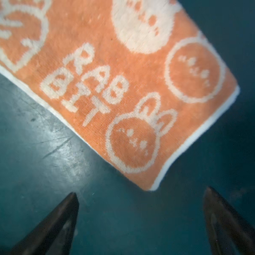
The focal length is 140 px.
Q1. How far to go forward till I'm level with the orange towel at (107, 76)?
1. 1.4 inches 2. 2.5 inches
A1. 2

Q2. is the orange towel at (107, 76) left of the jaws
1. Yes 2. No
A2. 1

